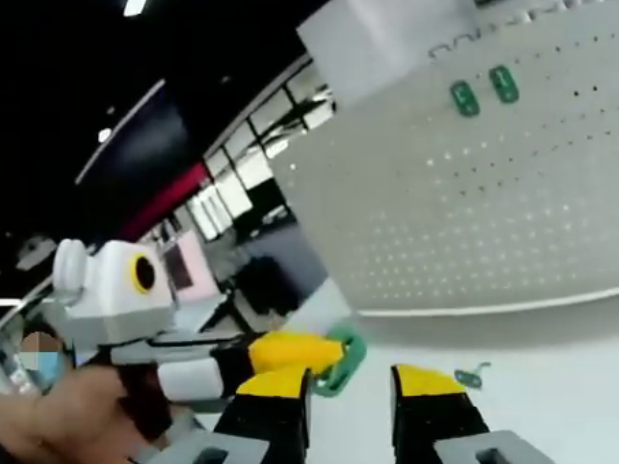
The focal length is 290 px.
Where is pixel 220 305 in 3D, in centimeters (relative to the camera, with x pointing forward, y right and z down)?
(83.0, -27.4, 21.8)

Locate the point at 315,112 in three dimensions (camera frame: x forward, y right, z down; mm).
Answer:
(3883, 52, -1698)

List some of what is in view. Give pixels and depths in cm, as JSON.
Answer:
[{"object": "green hook", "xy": [341, 365], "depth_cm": 13.7}, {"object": "white perforated mounting plate", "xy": [535, 182], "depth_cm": 25.7}]

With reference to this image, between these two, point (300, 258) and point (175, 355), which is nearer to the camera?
point (175, 355)

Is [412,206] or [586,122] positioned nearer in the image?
[586,122]

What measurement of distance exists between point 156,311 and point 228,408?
0.438ft

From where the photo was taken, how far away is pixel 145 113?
0.696 m

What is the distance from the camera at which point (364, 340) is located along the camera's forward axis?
20.07 inches

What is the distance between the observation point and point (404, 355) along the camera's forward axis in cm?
41.6

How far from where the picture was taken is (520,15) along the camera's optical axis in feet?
3.696

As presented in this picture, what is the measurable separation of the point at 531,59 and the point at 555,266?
267mm

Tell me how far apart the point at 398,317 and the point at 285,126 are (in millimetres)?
4236

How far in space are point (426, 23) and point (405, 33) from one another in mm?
236

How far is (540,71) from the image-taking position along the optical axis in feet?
0.636

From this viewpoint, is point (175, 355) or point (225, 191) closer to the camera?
point (175, 355)

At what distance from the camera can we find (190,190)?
2.446 ft

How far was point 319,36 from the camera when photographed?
2.515 m

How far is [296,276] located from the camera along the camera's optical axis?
110.59 inches
